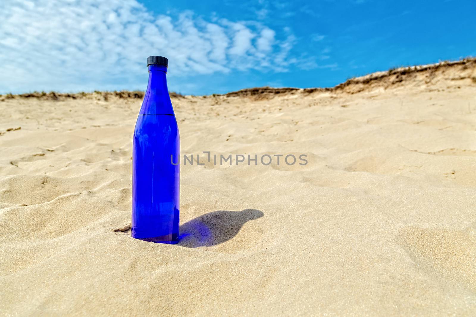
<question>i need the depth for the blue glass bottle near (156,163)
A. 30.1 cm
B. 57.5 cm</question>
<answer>B</answer>
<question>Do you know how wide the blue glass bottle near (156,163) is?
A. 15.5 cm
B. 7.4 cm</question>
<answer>B</answer>
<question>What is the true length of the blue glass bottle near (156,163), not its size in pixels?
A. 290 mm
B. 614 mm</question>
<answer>A</answer>
